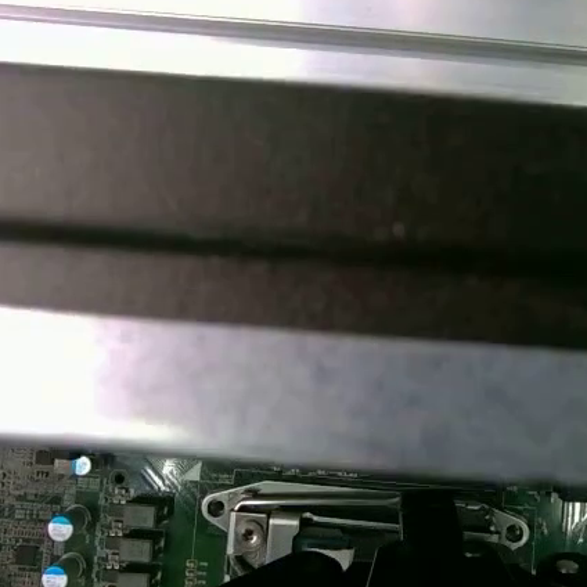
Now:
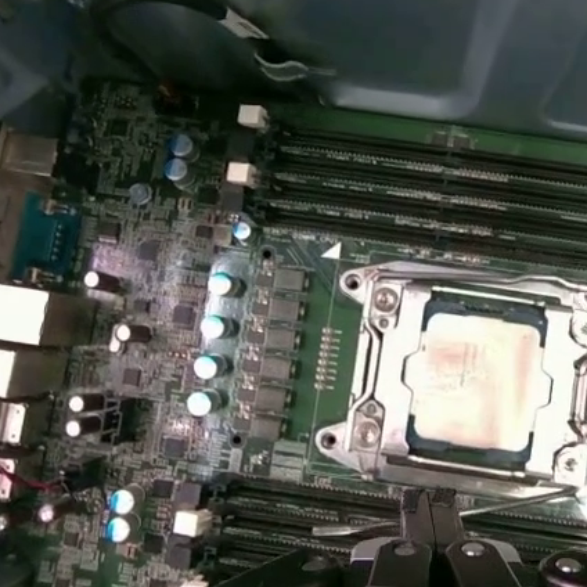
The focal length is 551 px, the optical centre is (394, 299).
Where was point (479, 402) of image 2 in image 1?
out of view
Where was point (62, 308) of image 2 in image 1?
out of view
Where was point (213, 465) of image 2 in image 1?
out of view
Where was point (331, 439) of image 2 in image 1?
out of view
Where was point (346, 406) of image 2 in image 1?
out of view
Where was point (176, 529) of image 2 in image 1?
out of view
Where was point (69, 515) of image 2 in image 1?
out of view
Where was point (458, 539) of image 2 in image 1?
on the gripper
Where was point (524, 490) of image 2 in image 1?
out of view
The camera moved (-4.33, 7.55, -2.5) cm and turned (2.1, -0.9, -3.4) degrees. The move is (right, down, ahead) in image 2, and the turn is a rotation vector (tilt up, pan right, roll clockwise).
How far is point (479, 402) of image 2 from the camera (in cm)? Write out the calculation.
In image 1: out of view, so can't triangulate
Depth by eye ≈ 18.6 cm
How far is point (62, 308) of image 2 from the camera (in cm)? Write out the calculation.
In image 1: out of view, so can't triangulate
Depth by eye ≈ 17.9 cm
